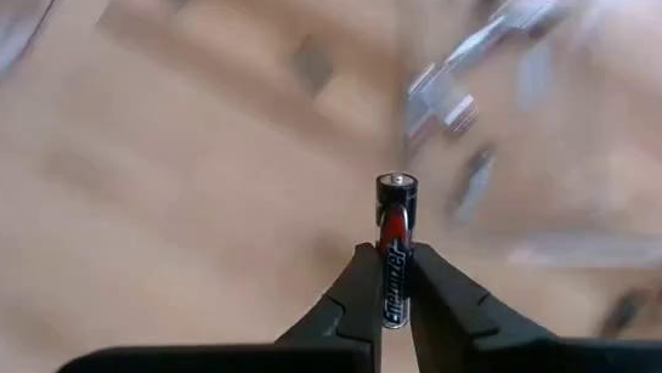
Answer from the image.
Query: How far away does the battery at pixel 395,246 sit from the point where this was shot?
Result: 93 millimeters, roughly.
Query: How far into the scene is the spot at pixel 584,215, counting from the camera?
Result: That's 270 millimeters.
Query: please estimate depth for the spot at pixel 15,40
Result: About 288 millimeters from the camera.
Query: Distance of the battery at pixel 395,246 relative to the spot at pixel 266,317?
Result: That's roughly 192 millimeters.
Query: How distant is the spot at pixel 584,215 from the spot at pixel 15,40?
Result: It's about 418 millimeters.
